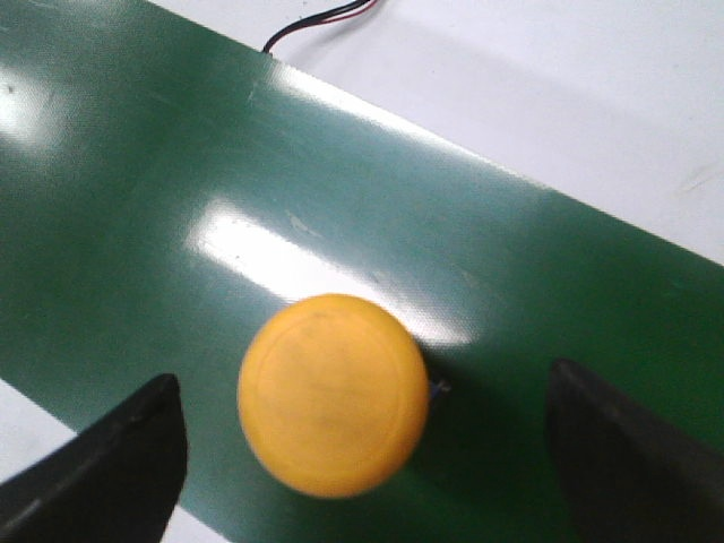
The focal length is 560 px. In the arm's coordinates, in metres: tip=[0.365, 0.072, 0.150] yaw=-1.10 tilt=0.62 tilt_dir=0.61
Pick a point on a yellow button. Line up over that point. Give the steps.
Yellow button: pixel (333, 378)
Where the gripper would land: (372, 411)
Offset right in the image ≈ -0.007 m
Offset up in the image ≈ 0.006 m
Image right, in the arm's axes = (cos(yaw), sin(yaw)) = (cos(-1.10), sin(-1.10)) = (0.454, -0.891)
Image up, in the arm's axes = (-sin(yaw), cos(yaw)) = (0.891, 0.454)
Move = offset right · image right + offset up · image up = -0.007 · (0.454, -0.891) + 0.006 · (0.891, 0.454) = (0.002, 0.009) m
Goal = tip + move = (0.365, 0.072) + (0.002, 0.009) = (0.367, 0.081) m
Length of the move = √(0.002² + 0.009²) = 0.009 m
Lined up to begin with (within 0.02 m)? 0.009 < 0.02, so yes
